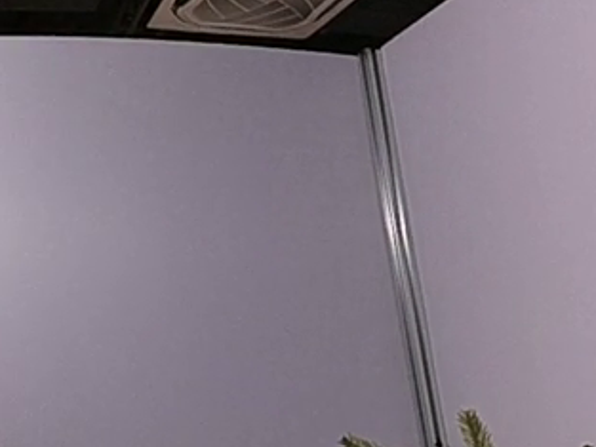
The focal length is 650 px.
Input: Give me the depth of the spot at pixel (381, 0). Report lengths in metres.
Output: ~3.606 metres
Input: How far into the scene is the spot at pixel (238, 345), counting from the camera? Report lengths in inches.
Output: ~34.9 inches
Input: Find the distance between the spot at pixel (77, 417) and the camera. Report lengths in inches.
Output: ~30.2 inches
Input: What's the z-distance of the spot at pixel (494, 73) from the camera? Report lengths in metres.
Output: ~0.841 metres
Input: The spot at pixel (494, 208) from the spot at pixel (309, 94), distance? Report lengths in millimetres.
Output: ~355 millimetres
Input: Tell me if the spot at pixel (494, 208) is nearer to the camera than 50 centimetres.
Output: no
